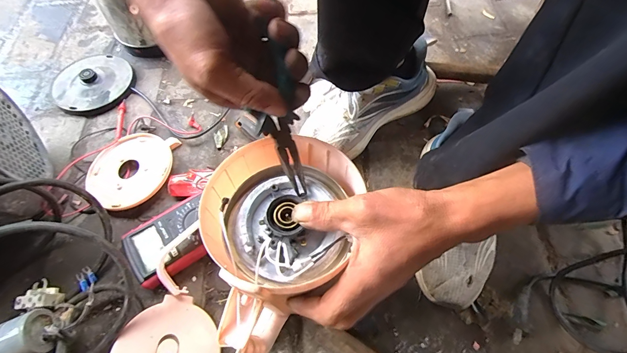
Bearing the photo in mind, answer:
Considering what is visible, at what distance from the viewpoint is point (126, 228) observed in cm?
50.3

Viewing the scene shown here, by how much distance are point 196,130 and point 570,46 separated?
534 mm

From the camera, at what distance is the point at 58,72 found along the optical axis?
2.215ft

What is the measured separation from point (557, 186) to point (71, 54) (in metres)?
0.888

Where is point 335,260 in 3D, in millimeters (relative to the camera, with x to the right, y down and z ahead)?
(20, 76, 284)

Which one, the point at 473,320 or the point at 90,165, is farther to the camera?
the point at 90,165

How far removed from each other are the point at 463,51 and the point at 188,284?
703 mm

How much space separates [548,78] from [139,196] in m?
0.531

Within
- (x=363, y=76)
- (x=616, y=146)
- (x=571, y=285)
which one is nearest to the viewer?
(x=616, y=146)

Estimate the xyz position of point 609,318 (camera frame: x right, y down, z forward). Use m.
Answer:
(0.404, 0.194, 0.428)

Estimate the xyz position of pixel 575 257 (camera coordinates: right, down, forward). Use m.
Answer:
(0.390, 0.120, 0.467)

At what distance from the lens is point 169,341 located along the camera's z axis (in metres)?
0.390

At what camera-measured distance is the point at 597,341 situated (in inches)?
16.36

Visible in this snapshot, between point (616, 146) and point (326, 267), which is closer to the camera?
point (616, 146)

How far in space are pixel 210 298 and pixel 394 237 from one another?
32.0 centimetres

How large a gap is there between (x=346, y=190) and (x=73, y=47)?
747mm

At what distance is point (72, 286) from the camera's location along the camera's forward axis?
445mm

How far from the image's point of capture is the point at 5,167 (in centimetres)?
40.0

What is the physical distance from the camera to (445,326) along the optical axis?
0.424m

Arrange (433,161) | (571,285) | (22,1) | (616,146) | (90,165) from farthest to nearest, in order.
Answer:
(22,1), (90,165), (571,285), (433,161), (616,146)

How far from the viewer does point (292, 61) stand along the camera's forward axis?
0.258 meters

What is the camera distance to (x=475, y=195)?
231 millimetres

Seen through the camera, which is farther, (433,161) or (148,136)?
(148,136)
